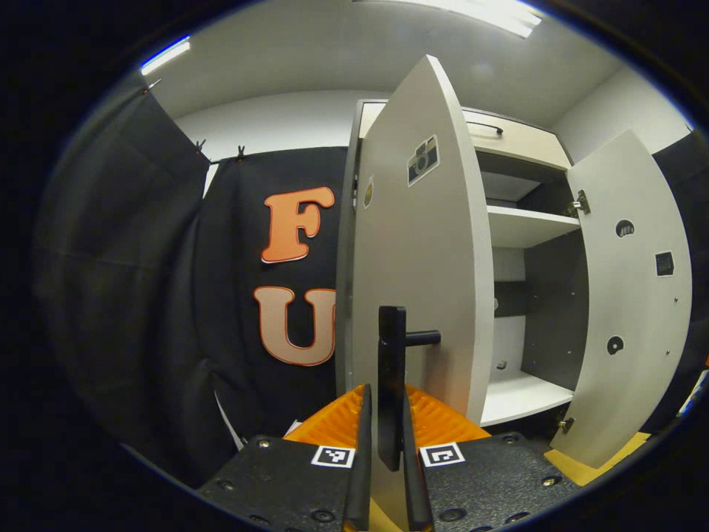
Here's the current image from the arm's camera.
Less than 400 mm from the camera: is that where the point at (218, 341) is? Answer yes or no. No.
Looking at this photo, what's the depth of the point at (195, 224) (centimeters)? The camera is 74.6 cm from the point at (195, 224).
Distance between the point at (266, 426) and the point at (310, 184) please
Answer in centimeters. That's roughly 115.2 cm.
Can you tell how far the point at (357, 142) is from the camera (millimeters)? About 360 mm.
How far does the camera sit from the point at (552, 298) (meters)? Around 0.445 m.
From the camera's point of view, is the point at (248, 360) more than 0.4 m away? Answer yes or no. Yes.
